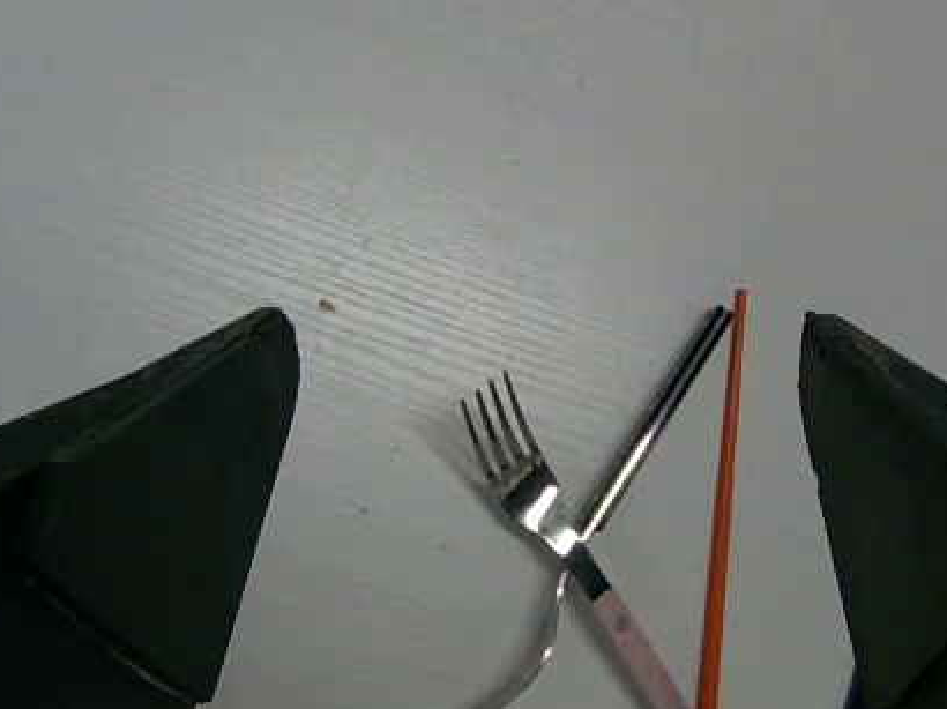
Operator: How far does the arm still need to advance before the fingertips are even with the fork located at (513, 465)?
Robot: Close to 75 millimetres.
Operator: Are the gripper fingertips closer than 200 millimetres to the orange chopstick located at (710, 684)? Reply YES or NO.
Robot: NO.
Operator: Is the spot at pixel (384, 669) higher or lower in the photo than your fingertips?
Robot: The spot at pixel (384, 669) is lower in the photo.
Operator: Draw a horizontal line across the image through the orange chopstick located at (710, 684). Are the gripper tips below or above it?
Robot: In the image, the gripper tips are above the orange chopstick located at (710, 684).
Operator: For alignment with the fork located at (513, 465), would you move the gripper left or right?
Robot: From what I can see, left.
